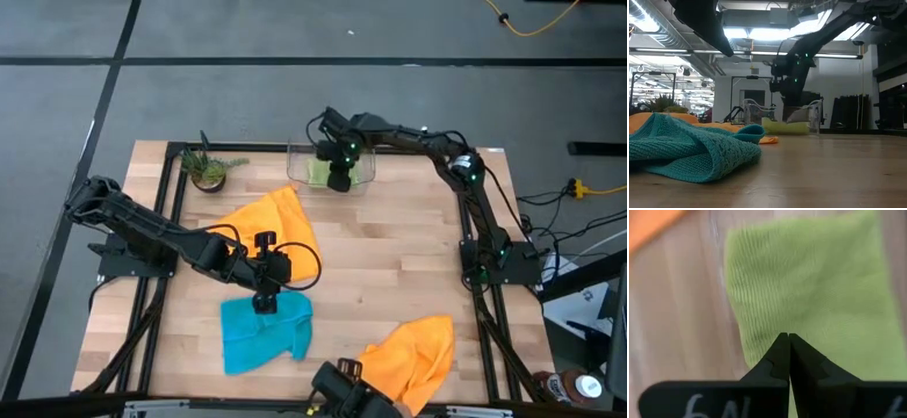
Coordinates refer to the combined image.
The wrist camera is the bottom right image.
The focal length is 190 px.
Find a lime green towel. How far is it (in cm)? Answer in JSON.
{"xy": [819, 285], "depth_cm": 13.8}
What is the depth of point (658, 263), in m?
0.159
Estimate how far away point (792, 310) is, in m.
0.139
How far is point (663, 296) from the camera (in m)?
0.160
